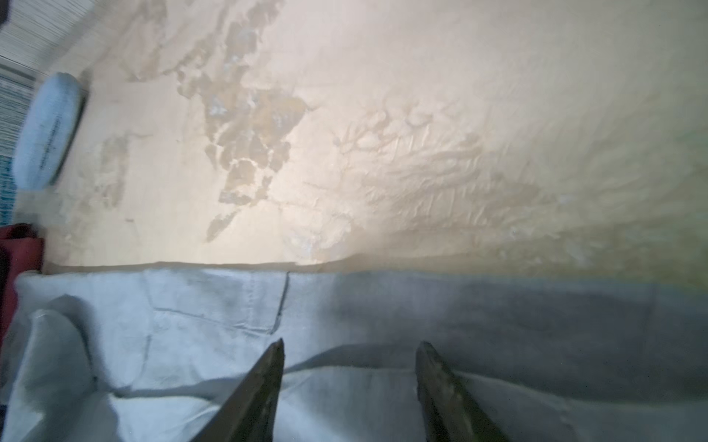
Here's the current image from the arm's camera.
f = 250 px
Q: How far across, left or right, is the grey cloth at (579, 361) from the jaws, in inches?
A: 3.1in right, approximately.
